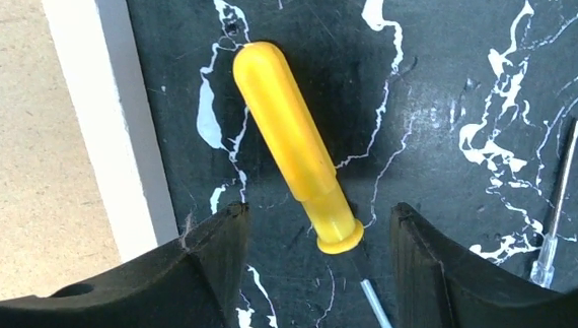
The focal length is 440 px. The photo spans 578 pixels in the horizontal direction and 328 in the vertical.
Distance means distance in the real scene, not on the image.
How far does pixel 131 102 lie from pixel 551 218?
170 mm

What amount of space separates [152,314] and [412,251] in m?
0.056

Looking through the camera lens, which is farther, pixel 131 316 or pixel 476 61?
pixel 476 61

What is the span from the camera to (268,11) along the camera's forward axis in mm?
147

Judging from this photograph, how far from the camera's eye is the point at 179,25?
0.151 meters

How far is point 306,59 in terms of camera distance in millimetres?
153

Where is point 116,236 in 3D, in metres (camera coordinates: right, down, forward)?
(-0.062, 0.026, 0.168)

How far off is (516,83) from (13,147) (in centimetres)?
18.0

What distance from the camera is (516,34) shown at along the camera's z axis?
14.3cm

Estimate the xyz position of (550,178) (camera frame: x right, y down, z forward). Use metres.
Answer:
(0.105, 0.006, 0.166)

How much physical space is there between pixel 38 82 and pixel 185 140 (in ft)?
0.164

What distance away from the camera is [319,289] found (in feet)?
0.652

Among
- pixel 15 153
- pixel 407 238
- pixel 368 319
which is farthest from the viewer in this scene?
pixel 368 319

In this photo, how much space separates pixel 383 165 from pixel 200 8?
0.086 metres

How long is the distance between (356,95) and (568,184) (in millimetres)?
95

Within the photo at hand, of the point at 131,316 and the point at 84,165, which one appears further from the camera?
the point at 84,165

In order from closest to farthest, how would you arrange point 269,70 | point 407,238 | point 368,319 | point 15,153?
point 407,238 → point 269,70 → point 15,153 → point 368,319

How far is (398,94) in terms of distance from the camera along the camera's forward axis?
156 millimetres

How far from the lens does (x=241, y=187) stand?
0.582 feet

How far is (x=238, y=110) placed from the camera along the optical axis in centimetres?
16.3

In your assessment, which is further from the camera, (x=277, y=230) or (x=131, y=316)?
(x=277, y=230)

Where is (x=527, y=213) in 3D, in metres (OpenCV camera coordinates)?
(0.100, 0.021, 0.174)

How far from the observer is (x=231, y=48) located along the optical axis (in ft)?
0.502
